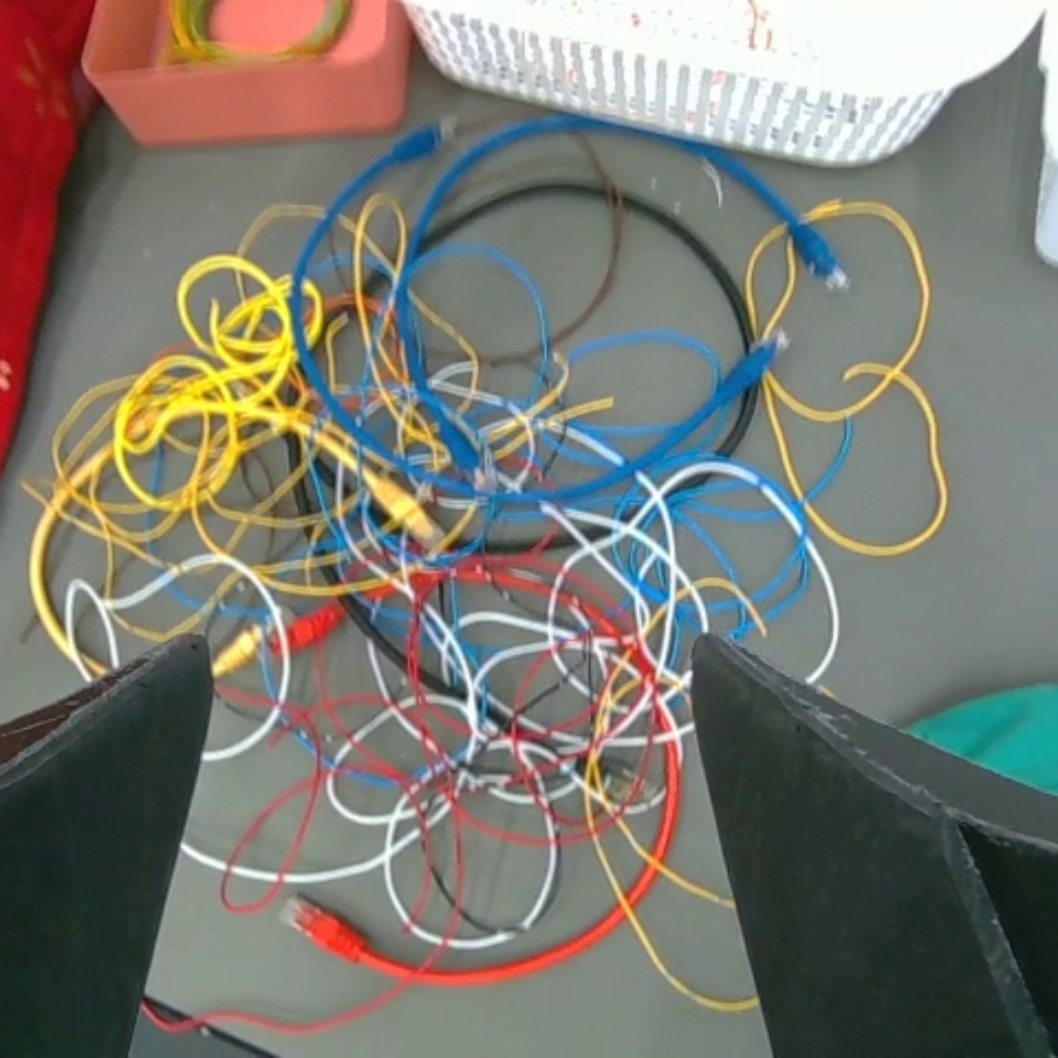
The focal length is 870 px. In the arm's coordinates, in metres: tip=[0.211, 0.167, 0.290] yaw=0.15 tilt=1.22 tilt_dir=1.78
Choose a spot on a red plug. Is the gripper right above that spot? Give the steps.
Red plug: at (329, 933)
Spot straight below the gripper: (548, 775)
Error right in the picture ≈ -0.102 m
Error up in the picture ≈ -0.070 m
Picture right, in the arm's axes = (cos(yaw), sin(yaw)) = (cos(0.15), sin(0.15)) = (0.989, 0.149)
Picture up, in the arm's axes = (-sin(yaw), cos(yaw)) = (-0.149, 0.989)
Move = error right × picture right + error up × picture up = -0.102 × (0.989, 0.149) + (-0.070) × (-0.149, 0.989) = (-0.090, -0.084) m
Target = tip + move = (0.211, 0.167) + (-0.090, -0.084) = (0.121, 0.083) m
Length of the move = √((-0.090)² + (-0.084)²) = 0.123 m
Lined up (within 0.02 m)? 0.123 ≥ 0.02, so no
